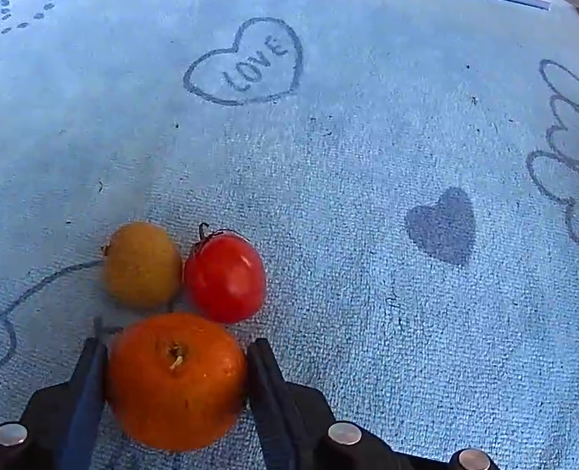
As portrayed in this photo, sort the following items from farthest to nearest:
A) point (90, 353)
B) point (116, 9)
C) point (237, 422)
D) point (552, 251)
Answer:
point (116, 9)
point (552, 251)
point (237, 422)
point (90, 353)

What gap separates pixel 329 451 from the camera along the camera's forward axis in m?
0.08

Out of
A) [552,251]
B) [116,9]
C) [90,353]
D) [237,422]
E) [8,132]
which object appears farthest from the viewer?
[116,9]

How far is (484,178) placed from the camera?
183 mm

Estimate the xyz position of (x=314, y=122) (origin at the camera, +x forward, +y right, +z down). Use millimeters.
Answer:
(195, 12, -50)

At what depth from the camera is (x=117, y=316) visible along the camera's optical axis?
137mm

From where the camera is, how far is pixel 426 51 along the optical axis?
0.23 metres

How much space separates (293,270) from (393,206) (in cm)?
5.0

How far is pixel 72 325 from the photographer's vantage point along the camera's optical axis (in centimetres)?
13.3

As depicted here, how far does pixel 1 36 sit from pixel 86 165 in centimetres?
15.7

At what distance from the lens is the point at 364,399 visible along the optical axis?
0.420 feet

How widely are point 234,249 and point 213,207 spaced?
41 millimetres

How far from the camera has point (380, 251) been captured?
0.521 ft

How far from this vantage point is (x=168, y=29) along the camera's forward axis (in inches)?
9.26

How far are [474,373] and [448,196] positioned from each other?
7.3 cm

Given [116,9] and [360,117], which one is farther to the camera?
[116,9]

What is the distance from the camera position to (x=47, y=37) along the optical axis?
23.2cm

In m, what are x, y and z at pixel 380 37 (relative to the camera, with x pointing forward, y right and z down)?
(0.237, 0.058, -0.113)

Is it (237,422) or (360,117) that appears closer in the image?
(237,422)

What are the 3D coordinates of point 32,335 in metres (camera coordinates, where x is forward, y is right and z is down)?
(0.130, -0.087, 0.035)

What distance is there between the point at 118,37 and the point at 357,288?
0.656 ft

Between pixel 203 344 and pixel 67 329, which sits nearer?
pixel 203 344
